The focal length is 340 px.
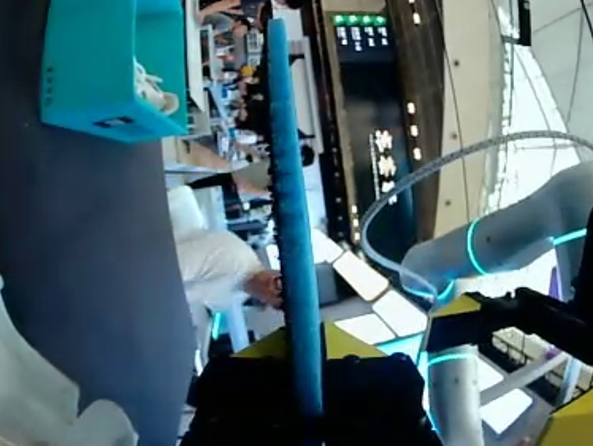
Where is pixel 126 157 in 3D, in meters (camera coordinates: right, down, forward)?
(-0.362, -0.130, 0.636)

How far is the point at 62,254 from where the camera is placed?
0.361 metres

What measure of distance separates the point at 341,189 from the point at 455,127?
2.748 metres

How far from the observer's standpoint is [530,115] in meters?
4.288

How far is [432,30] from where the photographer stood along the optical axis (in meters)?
5.251

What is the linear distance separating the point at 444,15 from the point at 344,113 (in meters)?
2.935

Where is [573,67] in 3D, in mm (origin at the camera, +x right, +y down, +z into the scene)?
(4038, -2178, 3245)

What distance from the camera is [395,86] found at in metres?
6.616

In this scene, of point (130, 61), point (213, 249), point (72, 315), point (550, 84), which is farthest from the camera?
point (550, 84)

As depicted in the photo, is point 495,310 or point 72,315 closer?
point 495,310

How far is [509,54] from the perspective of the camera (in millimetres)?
4236

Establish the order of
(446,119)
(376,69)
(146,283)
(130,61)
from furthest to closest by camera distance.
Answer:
1. (376,69)
2. (446,119)
3. (146,283)
4. (130,61)

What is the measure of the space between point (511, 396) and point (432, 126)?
531.3 cm

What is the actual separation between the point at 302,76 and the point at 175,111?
6987 millimetres

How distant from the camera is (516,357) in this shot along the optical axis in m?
4.025

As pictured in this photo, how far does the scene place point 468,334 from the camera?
0.525 ft

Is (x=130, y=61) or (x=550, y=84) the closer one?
(x=130, y=61)

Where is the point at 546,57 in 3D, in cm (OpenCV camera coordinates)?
(389.7, -249.6, 368.1)

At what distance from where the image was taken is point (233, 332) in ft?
7.381

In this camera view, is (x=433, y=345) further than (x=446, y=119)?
No

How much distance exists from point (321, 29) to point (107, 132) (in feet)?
24.424

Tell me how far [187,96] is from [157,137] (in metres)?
1.441

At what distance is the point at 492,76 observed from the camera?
15.321ft
